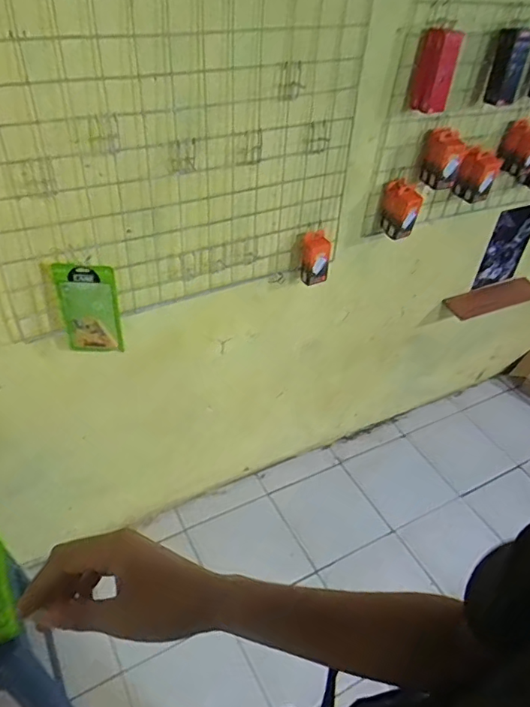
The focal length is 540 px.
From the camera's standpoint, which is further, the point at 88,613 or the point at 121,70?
the point at 121,70

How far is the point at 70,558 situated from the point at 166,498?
1.31 m

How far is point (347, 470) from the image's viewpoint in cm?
193.1

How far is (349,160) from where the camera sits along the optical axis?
121.7 cm

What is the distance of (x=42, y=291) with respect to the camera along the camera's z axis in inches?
40.41

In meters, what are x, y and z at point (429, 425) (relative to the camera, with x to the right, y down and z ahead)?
(0.641, 0.282, 2.096)

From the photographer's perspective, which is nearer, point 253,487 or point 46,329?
point 46,329

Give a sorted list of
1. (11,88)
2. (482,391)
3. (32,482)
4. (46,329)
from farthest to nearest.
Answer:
(482,391)
(32,482)
(46,329)
(11,88)

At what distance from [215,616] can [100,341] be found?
2.510ft

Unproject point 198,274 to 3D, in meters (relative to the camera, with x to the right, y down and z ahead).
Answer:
(-0.144, -0.172, 1.171)

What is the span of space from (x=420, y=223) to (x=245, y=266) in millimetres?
563

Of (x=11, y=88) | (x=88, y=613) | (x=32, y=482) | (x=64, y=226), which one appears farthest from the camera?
(x=32, y=482)

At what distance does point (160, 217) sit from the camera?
41.98 inches

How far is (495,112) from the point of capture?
1290 millimetres

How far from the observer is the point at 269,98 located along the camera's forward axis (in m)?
1.05

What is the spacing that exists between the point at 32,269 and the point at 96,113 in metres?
0.30

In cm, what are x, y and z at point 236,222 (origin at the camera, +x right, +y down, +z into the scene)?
(-6.0, -28.0, 115.3)

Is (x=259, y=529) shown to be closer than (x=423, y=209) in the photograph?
No

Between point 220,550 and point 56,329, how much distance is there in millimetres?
916

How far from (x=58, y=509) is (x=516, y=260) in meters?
1.62

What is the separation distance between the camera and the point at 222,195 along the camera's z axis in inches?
42.93

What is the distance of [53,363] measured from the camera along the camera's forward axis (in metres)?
1.20

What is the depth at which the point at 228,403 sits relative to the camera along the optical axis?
1.61m
